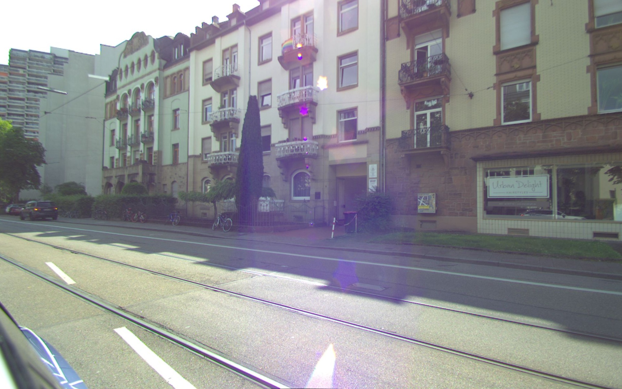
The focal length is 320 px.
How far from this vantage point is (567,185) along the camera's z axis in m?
16.8

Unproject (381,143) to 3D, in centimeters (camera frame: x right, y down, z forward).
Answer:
(437, -282, 1886)

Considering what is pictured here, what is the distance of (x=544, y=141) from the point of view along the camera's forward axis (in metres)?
14.2

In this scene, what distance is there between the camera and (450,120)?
1661 cm

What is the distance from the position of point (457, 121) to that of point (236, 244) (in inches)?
488

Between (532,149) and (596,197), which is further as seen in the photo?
(596,197)

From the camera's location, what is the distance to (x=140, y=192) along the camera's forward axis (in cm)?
2834

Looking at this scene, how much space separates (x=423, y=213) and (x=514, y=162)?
4.69 meters

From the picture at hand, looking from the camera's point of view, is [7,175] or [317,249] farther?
[7,175]

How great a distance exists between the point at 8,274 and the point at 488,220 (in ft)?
56.4

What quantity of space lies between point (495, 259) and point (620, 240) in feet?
24.7

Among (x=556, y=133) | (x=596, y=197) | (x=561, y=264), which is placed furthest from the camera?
(x=596, y=197)

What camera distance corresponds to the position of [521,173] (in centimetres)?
1754

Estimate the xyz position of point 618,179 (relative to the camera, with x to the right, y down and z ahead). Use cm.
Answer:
(1625, -72, 1678)

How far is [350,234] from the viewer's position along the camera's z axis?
15.8 m

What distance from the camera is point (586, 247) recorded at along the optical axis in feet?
32.0

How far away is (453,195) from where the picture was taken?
1641 centimetres

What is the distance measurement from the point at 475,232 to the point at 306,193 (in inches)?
425

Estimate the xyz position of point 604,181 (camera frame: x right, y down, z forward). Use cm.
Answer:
(1577, -64, 1712)

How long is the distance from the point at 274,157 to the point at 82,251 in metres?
15.4

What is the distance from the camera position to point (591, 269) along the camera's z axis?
8095 millimetres

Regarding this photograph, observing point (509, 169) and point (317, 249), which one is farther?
point (509, 169)

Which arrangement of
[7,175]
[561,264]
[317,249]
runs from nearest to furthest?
1. [561,264]
2. [317,249]
3. [7,175]
